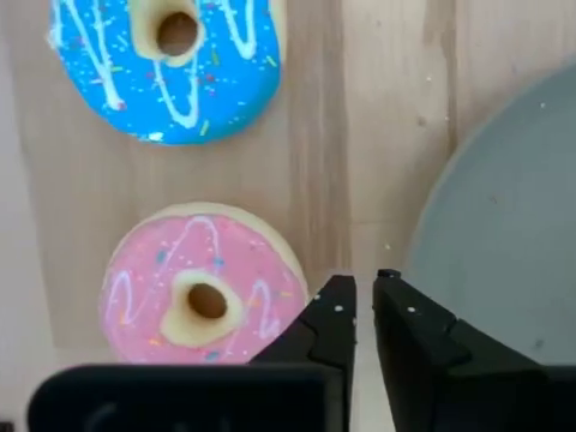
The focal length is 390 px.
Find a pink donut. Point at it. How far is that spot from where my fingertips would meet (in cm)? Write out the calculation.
Where the fingertips would meet: pixel (363, 284), depth ≈ 10.9 cm
Pink donut: pixel (202, 257), depth ≈ 14.3 cm
Ahead = object depth - fingertip depth = 14.3 - 10.9 = 3.4 cm
Right of the fingertips ≈ -5.6 cm
Down from the fingertips ≈ -0.4 cm
Total distance = sqrt(ahead^2 + right^2 + down^2) = sqrt(3.4^2 + (-5.6)^2 + (-0.4)^2) = 6.6 cm
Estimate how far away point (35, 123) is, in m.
0.164
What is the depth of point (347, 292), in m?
0.089
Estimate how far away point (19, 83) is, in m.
0.161
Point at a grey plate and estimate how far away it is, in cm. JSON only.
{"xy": [570, 191], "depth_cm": 16.6}
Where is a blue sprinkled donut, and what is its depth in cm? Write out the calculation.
Pixel: (181, 101)
Edges: (67, 72), (280, 72)
Span in pixels = 280 - 67 = 213 px
True span ≈ 7.3 cm
Distance from the camera = focal length * true span / span in pixels = 390 * 7.3 / 213 = 13.4 cm
